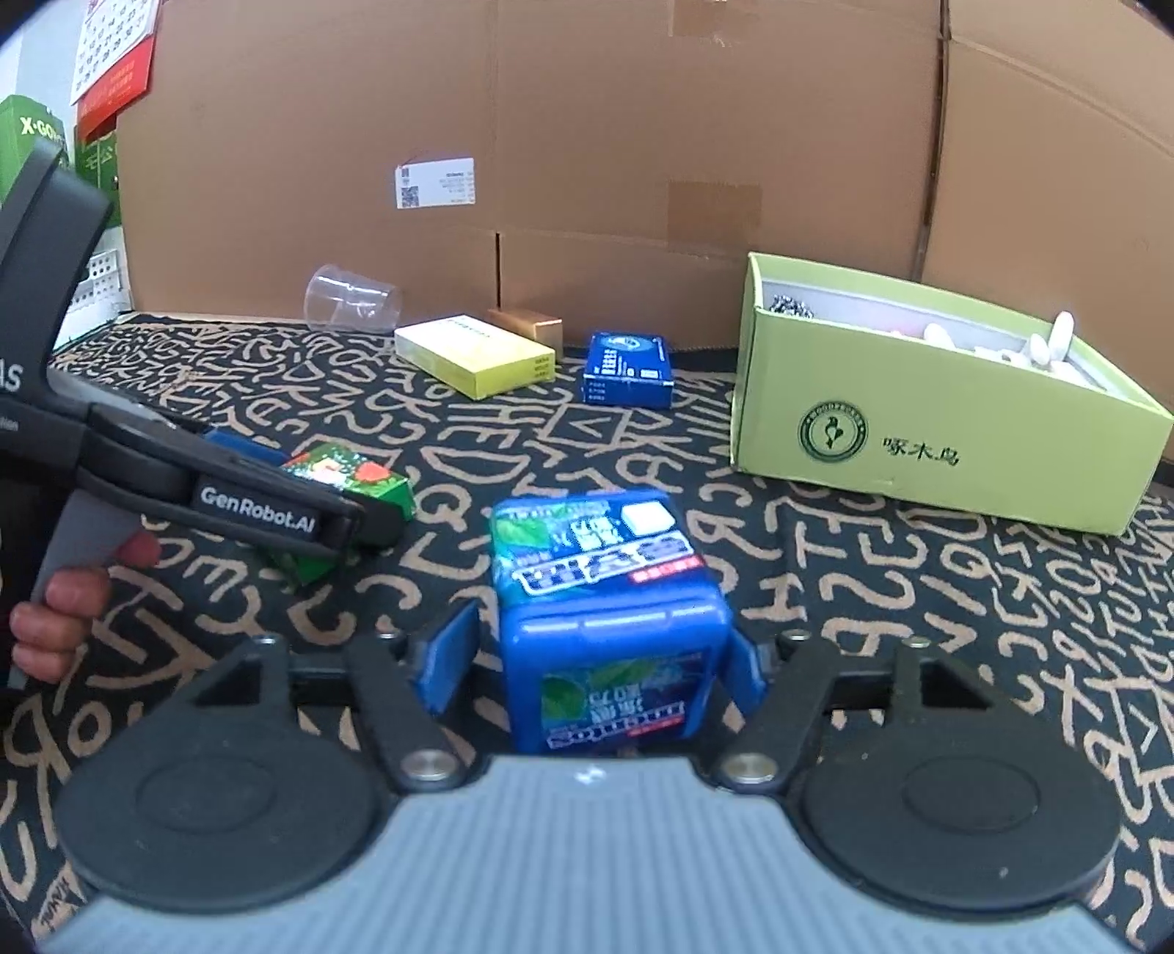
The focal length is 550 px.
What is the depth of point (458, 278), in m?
0.395
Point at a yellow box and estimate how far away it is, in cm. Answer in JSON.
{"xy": [478, 359], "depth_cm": 34.2}
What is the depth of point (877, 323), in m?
0.307
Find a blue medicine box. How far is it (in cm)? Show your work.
Position in the image: (629, 372)
Opposite edges: (584, 367), (672, 373)
Apparent span = sqrt((672 - 584)^2 + (373 - 367)^2) = 88 px
True span ≈ 5.7 cm
Distance = focal length * true span / apparent span = 550 * 5.7 / 88 = 35.6 cm
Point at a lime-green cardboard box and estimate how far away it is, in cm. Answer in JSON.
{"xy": [841, 402], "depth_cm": 24.2}
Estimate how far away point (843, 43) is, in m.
0.234
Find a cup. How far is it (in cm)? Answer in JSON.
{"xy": [344, 299], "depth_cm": 41.0}
